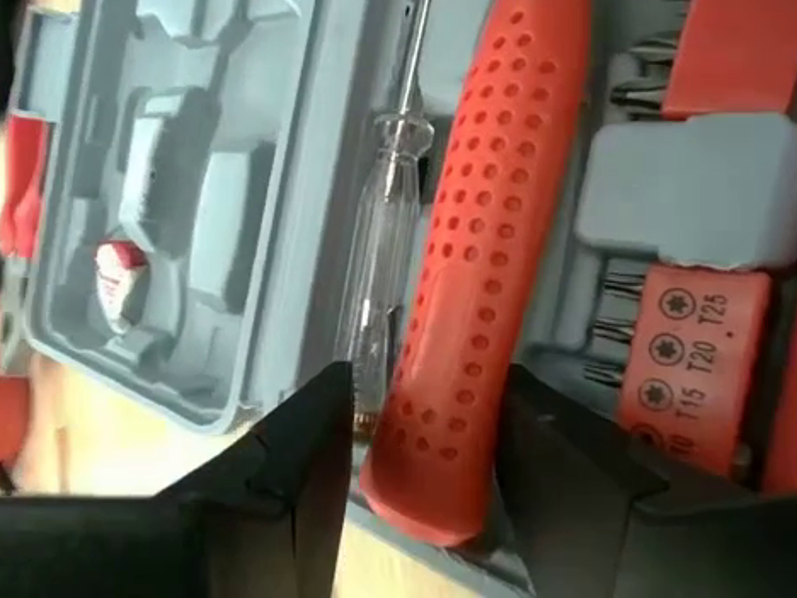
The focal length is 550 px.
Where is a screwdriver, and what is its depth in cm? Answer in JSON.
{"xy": [390, 207], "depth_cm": 11.4}
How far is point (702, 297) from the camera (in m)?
0.078
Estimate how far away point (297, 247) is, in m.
0.124
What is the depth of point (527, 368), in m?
0.100
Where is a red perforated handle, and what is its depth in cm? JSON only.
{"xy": [511, 140], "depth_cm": 9.3}
